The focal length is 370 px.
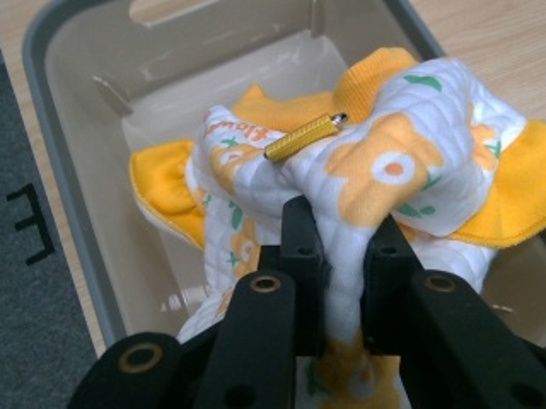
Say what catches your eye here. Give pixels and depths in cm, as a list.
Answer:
- quilted cloth (393, 162): 8.4 cm
- bin (60, 111): 19.6 cm

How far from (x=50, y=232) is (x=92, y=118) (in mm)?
792

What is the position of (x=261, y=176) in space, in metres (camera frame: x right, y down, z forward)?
(-0.003, -0.009, 0.121)

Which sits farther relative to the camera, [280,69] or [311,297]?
[280,69]

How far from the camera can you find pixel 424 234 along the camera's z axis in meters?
0.11

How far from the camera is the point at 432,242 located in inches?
4.30

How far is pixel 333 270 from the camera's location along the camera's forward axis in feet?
0.28

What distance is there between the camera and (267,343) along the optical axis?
0.187 feet

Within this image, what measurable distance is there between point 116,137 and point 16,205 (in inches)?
33.12

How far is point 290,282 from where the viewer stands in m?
0.07

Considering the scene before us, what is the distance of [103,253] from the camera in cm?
17.3

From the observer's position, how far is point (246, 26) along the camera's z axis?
10.38 inches

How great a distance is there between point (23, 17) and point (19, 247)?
73.8 cm

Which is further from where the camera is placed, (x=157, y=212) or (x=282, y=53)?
(x=282, y=53)

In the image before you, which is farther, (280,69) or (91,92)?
(280,69)

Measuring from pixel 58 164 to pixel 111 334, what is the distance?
3.20 inches

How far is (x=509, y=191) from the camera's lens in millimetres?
117

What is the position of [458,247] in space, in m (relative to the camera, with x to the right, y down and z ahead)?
(0.054, 0.013, 0.105)
